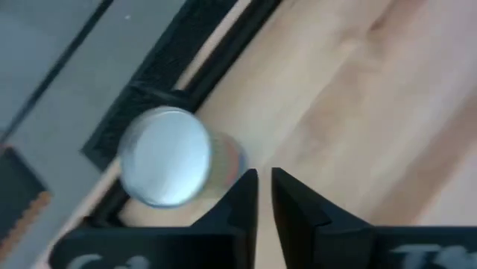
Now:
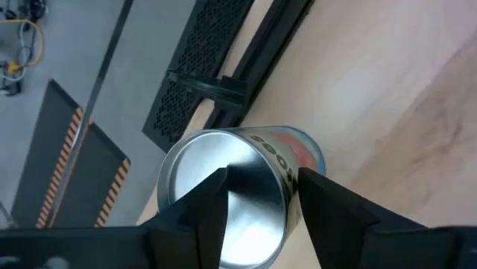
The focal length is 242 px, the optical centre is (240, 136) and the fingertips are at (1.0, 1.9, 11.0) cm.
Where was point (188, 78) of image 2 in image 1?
[149, 86]
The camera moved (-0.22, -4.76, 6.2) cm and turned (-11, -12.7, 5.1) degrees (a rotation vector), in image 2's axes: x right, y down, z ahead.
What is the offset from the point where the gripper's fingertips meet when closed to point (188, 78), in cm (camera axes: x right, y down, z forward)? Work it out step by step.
Match in image 1: (149, 86)
Lens distortion: small
Without the rotation = (149, 86) rotated by (11, 12.7, -5.1) degrees = (197, 46)
Shift in y = 46 − 78 = -32 px
Pixels from centre = 46 − 136 = -90 px
Depth = (focal length × move down − pixels from centre × move ahead) / shift = (242 × (-4.76) − (-90) × 6.2) / (-32) = (-1151.92 − (-558)) / (-32) = -593.92 / (-32) = 18.6 cm
Right of the camera = (x − centre x) × depth / focal length = (188 − 240) × 18.6 / 242 = -4.0 cm
Down from the camera = (y − centre y) × depth / focal length = (78 − 136) × 18.6 / 242 = -4.5 cm
From the fingertips = (right, down, depth) − fingertips = (-4.0, -4.5, 18.6) − (1.0, 1.9, 11.0) = (-5.0, -6.4, 7.6) cm
Would closing now pinch that exact spot? no
